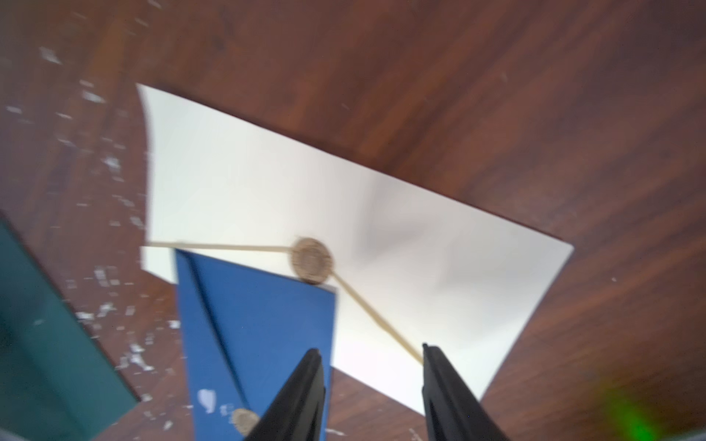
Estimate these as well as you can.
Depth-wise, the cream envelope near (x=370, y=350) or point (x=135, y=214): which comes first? The cream envelope near (x=370, y=350).
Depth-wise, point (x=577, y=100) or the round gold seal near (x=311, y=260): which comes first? Point (x=577, y=100).
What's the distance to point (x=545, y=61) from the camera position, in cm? Its depth is about 9.6 cm.
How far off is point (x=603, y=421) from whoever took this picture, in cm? 11.1 cm or so.
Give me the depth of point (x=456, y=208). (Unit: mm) Estimated at 115 mm.
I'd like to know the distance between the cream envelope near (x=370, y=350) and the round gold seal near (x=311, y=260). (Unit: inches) Straight line: 2.3 in.
